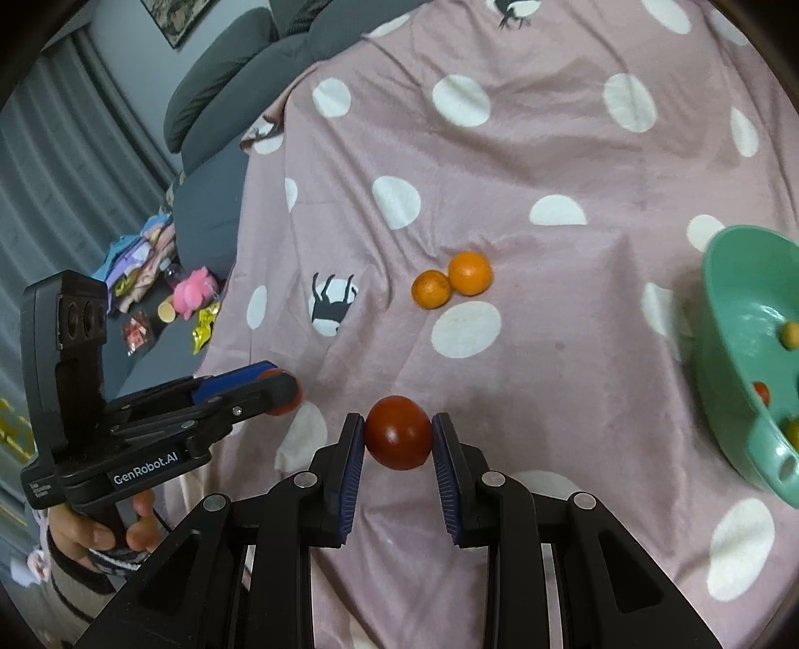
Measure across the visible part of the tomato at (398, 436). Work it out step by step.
Physical size ≈ 2.9 cm
Endpoints: (398, 396), (398, 470)
Apparent size = 470 − 396 = 74 px
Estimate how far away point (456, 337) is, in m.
0.283
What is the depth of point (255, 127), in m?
0.426
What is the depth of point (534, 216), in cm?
30.6
